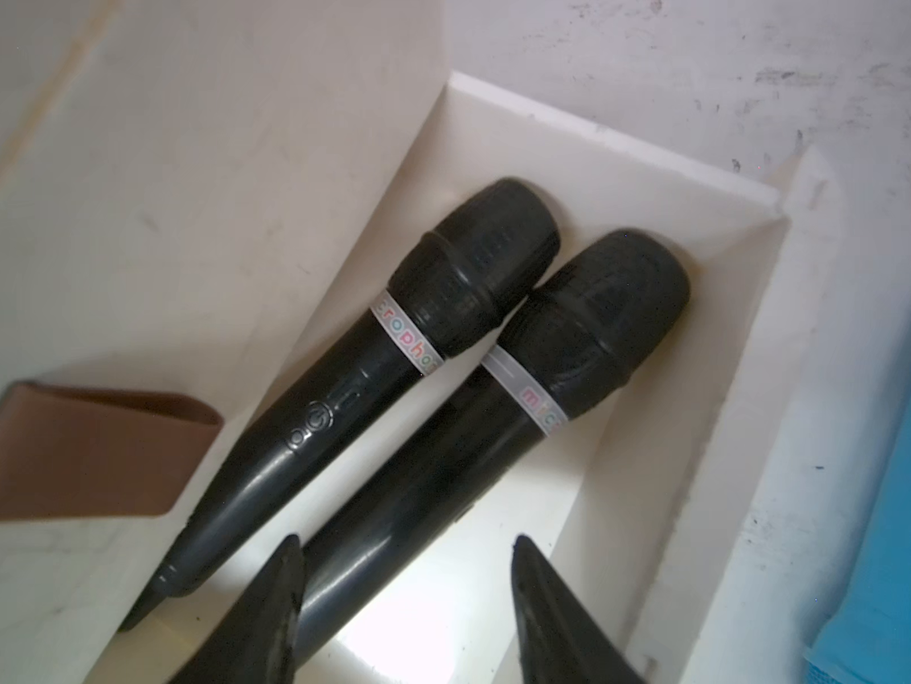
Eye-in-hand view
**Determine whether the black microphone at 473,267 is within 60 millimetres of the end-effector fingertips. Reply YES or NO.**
NO.

